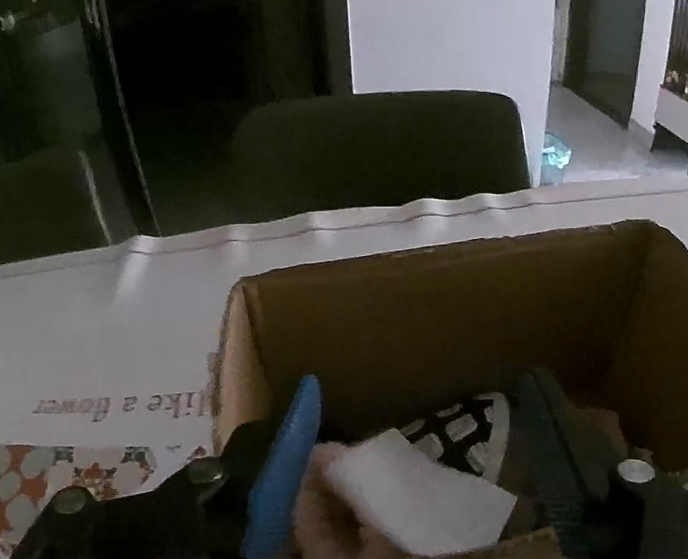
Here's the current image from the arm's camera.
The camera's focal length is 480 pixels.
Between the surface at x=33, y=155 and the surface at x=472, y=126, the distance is 24 inches.
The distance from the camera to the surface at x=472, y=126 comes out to 22 inches.
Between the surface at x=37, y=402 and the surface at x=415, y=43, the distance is 48 inches.
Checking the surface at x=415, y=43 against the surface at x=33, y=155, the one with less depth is the surface at x=33, y=155.
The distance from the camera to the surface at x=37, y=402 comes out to 15 inches.
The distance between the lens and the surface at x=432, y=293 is 9 inches.
